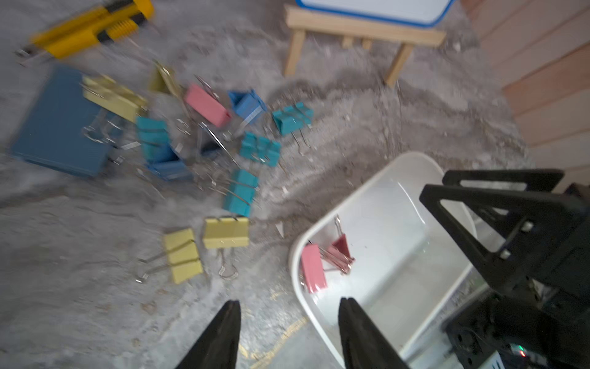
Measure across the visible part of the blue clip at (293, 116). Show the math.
Real size ≈ 3.7 cm
Opposite edges: (290, 105), (298, 129)
Size in pixels = √((298 - 290)² + (129 - 105)²) = 25 px
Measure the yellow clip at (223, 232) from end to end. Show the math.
Real size ≈ 5.0 cm
Opposite edges: (204, 234), (248, 231)
Size in pixels = √((248 - 204)² + (234 - 231)²) = 44 px
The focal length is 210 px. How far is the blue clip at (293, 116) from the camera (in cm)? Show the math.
Distance from the camera = focal length × real size / size in pixels = 210 × 3.7 / 25 = 31.1 cm
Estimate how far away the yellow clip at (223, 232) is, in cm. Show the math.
Distance from the camera = focal length × real size / size in pixels = 210 × 5.0 / 44 = 23.9 cm
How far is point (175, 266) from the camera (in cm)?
22.4
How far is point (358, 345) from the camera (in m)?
0.069
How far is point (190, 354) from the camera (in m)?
0.063
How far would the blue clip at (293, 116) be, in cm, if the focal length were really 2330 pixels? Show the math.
Distance from the camera = focal length × real size / size in pixels = 2330 × 3.7 / 25 = 344.8 cm
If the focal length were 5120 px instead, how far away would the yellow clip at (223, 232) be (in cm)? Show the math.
Distance from the camera = focal length × real size / size in pixels = 5120 × 5.0 / 44 = 581.8 cm
